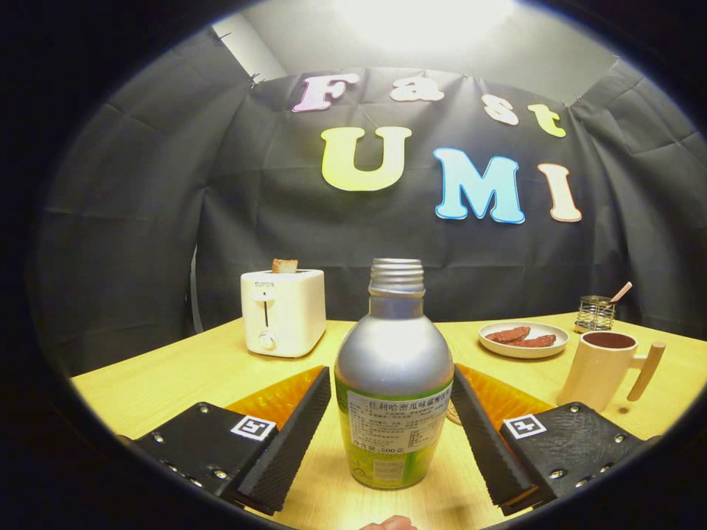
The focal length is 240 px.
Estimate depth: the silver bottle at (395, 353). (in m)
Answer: 0.101m
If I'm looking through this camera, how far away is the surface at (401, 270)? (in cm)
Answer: 11.2cm
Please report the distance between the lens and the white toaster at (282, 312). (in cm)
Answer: 37.4cm
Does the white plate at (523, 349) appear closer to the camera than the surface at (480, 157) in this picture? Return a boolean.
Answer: True
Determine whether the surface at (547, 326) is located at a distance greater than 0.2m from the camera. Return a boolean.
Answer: True
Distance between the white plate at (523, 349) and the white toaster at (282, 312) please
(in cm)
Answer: 40.4cm
